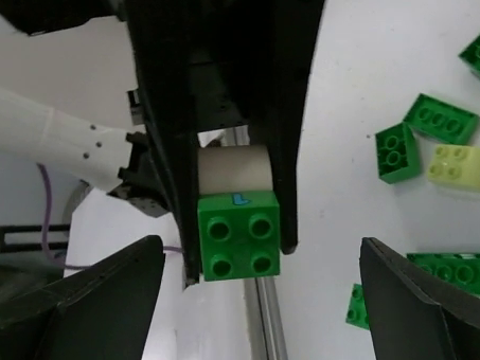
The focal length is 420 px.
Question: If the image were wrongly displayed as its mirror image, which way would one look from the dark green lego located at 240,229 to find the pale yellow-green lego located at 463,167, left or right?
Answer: left

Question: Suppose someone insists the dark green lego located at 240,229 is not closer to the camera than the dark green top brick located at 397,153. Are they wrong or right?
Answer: wrong

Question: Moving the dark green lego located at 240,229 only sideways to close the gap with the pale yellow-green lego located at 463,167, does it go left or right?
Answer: right

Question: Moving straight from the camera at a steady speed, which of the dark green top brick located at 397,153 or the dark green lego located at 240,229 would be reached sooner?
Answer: the dark green lego

